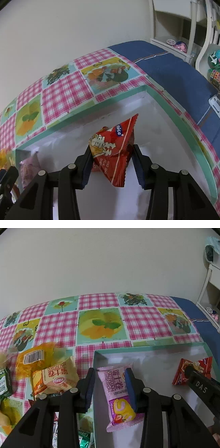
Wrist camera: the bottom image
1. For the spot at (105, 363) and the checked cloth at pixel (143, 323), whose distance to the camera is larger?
the checked cloth at pixel (143, 323)
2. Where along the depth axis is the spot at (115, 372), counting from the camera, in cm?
14.7cm
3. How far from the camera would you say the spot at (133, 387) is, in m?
0.078m
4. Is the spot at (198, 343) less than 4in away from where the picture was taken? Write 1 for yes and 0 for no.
0
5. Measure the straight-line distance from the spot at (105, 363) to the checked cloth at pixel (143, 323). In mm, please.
148mm
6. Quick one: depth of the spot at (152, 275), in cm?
32.2cm
